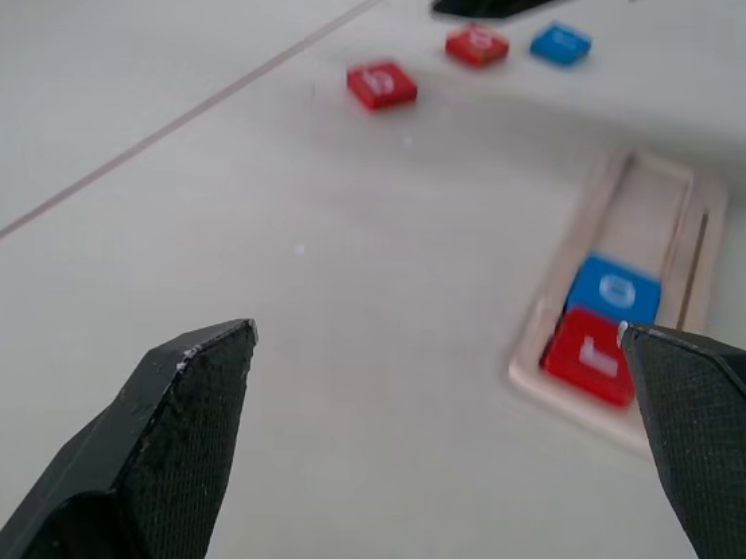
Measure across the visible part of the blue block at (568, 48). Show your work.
Real span ≈ 3.4 cm
Endpoints: (538, 36), (586, 55)
Apparent span = √((586 - 538)² + (55 - 36)²) = 52 px
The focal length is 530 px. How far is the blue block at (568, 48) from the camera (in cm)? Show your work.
Distance from the camera = focal length · real span / apparent span = 530 · 3.4 / 52 = 34.7 cm
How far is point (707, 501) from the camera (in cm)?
7.5
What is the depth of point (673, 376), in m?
0.084
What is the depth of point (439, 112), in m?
0.289
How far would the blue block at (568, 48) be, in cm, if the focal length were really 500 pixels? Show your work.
Distance from the camera = focal length · real span / apparent span = 500 · 3.4 / 52 = 32.7 cm
